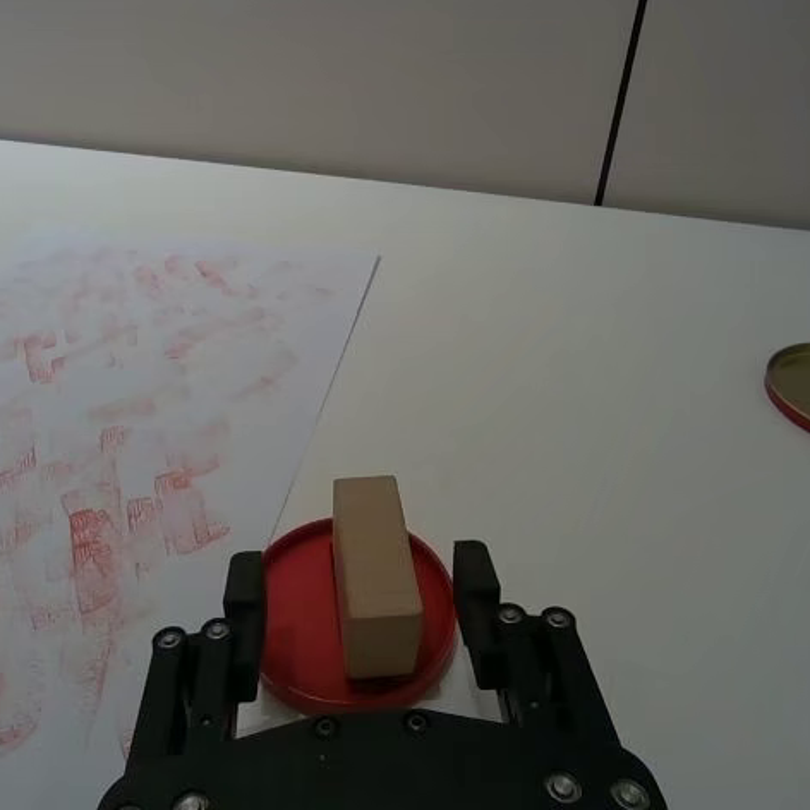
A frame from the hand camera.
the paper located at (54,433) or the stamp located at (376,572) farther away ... the paper
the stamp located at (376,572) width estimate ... 2.0 cm
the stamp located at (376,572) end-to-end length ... 5.2 cm
